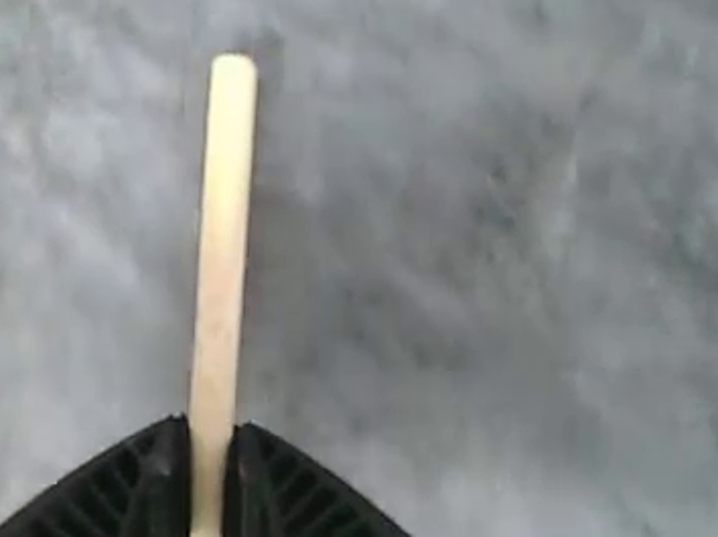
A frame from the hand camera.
What's the length of the vector from the point at <617, 225> to the point at <35, 302> (cm)?
7.8 cm

The point at <35, 302> — depth (cm)?
12.2 cm

The point at <179, 456>: less than 20 cm from camera?
yes

depth of the point at <311, 159>
I need it in cm.
11.9 cm

From the viewpoint of this shot, is the point at <420, 430> under 30 cm away?
yes

Between the point at <179, 456> and the point at <542, 258>, how far is it (cm)?
5.3 cm

